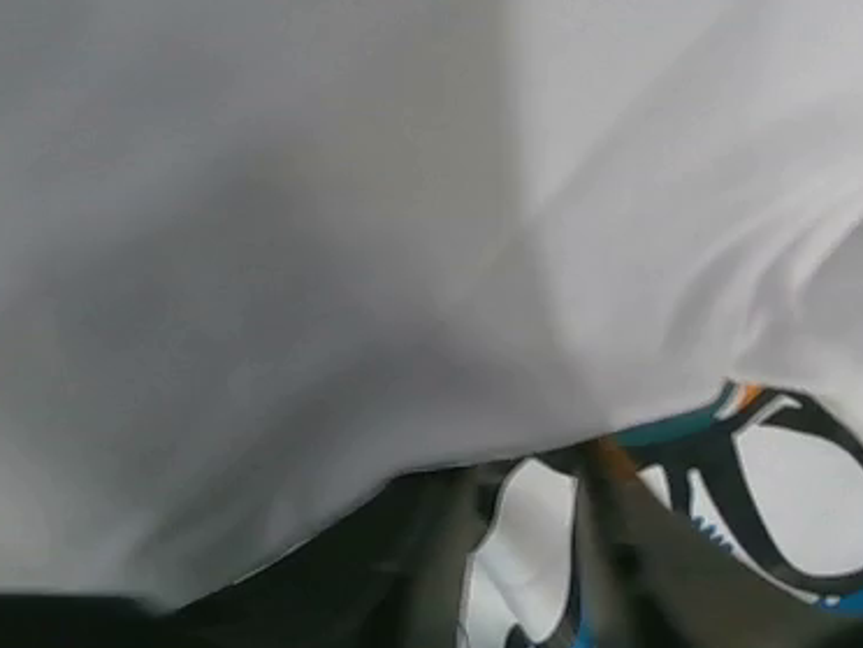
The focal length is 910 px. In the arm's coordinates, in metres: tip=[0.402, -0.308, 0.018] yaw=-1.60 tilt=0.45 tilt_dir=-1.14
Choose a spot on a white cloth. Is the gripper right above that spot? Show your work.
White cloth: at (279, 135)
Spot straight below the gripper: (516, 446)
Error right in the image ≈ -0.030 m
Error up in the image ≈ 0.063 m
Image right, in the arm's axes = (cos(yaw), sin(yaw)) = (cos(-1.60), sin(-1.60)) = (-0.029, -1.000)
Image up, in the arm's axes = (-sin(yaw), cos(yaw)) = (1.000, -0.029)
Move = error right × image right + error up × image up = -0.030 × (-0.029, -1.000) + 0.063 × (1.000, -0.029) = (0.064, 0.028) m
Target = tip + move = (0.402, -0.308) + (0.064, 0.028) = (0.466, -0.280) m
Length of the move = √(0.064² + 0.028²) = 0.070 m
Lined up (within 0.02 m)? 0.070 ≥ 0.02, so no
